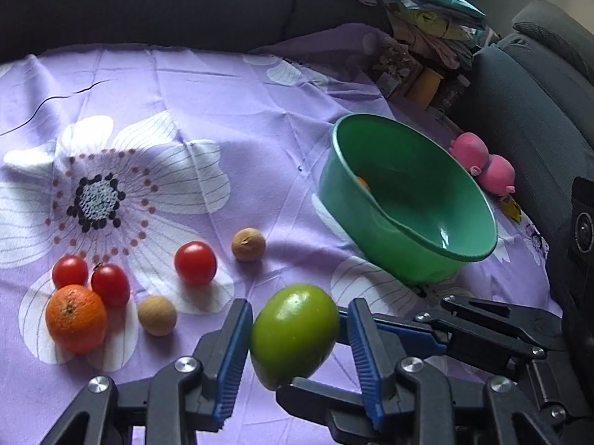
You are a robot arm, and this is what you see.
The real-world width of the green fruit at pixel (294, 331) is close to 30 millimeters.
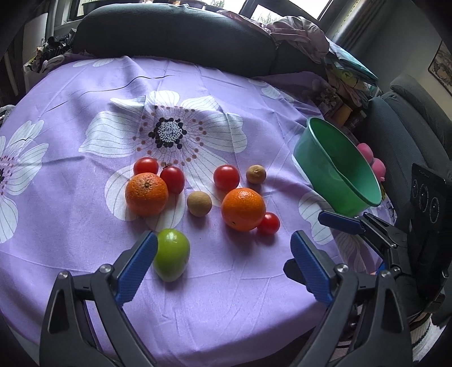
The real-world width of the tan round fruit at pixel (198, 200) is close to 25 millimeters.
